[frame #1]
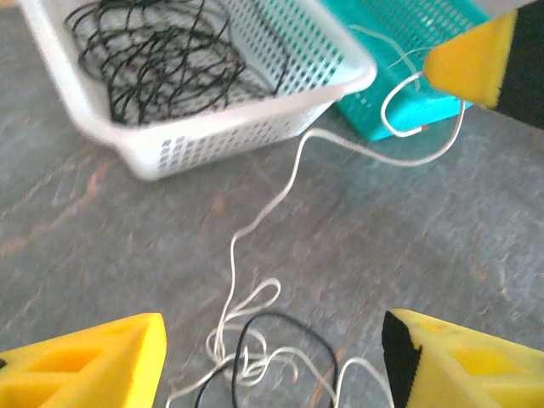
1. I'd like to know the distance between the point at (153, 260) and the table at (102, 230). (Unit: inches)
2.0 inches
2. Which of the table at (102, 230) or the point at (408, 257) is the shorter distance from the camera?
the table at (102, 230)
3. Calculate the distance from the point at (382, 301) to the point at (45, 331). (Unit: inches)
10.7 inches
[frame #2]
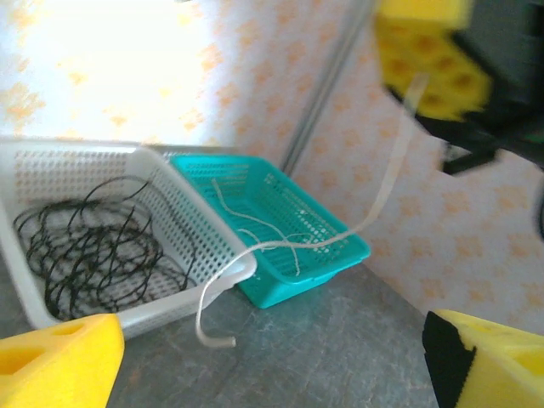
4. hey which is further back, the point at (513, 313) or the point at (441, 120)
the point at (513, 313)
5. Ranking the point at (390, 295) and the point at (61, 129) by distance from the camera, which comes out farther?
the point at (390, 295)
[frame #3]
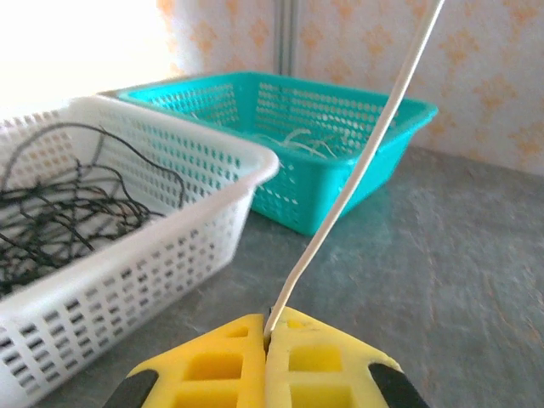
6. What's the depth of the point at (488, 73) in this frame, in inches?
20.8 inches
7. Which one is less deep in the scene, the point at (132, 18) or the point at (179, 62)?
the point at (132, 18)
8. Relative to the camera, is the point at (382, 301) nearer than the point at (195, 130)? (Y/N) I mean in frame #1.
N
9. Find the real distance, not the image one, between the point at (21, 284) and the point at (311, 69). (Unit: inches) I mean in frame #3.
25.5 inches
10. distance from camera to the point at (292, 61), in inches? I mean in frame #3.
28.7 inches
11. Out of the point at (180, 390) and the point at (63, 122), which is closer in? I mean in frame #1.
the point at (180, 390)
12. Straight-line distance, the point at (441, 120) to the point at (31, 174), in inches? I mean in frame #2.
21.9 inches
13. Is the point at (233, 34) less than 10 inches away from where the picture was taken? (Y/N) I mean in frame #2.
N
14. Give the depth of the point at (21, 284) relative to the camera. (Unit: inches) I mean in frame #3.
10.6 inches
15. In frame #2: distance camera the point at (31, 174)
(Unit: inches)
19.7 inches
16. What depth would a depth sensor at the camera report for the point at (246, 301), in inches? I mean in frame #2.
21.2 inches
